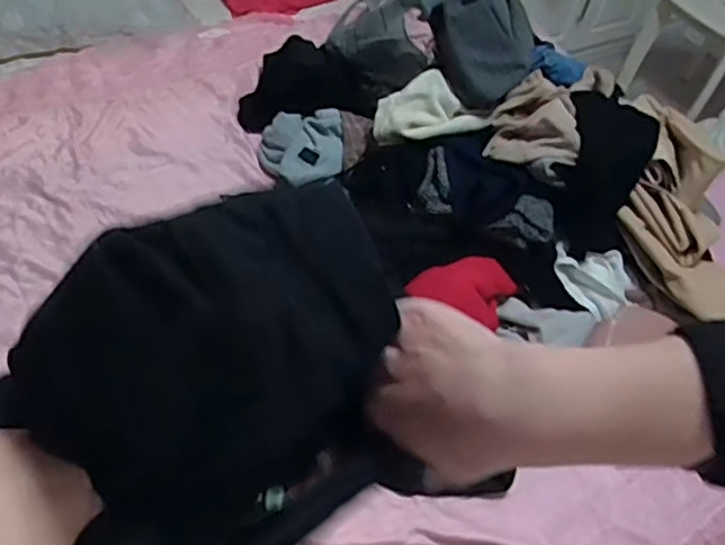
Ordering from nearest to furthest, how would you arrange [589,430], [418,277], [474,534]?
1. [589,430]
2. [474,534]
3. [418,277]

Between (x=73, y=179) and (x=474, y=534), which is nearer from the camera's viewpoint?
(x=474, y=534)

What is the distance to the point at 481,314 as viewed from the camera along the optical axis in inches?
46.22

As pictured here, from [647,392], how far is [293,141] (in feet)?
3.916

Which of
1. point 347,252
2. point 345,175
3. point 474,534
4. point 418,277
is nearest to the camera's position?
point 347,252

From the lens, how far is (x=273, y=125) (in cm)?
145.3

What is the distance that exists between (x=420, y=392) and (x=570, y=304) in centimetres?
102.3

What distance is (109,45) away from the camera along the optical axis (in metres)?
1.695

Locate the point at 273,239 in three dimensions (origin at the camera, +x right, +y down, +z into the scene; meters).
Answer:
(-0.042, -0.016, 0.315)

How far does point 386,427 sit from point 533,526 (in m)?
0.779

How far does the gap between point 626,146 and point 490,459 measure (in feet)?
3.582

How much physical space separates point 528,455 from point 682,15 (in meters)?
2.557

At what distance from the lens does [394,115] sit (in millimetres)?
1353

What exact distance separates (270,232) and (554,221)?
3.469 feet

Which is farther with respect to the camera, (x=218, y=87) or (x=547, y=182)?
(x=218, y=87)

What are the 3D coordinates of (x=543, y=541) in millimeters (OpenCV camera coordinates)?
(273, 405, 1013)

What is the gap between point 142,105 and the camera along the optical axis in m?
1.541

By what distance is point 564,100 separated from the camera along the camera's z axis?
1.240 meters

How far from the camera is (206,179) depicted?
143.2 cm

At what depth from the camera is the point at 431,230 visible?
3.972 feet

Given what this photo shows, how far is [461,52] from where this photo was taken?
1.329 m

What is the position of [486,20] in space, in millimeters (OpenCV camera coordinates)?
(243, -491, 1309)

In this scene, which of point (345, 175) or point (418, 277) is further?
point (345, 175)
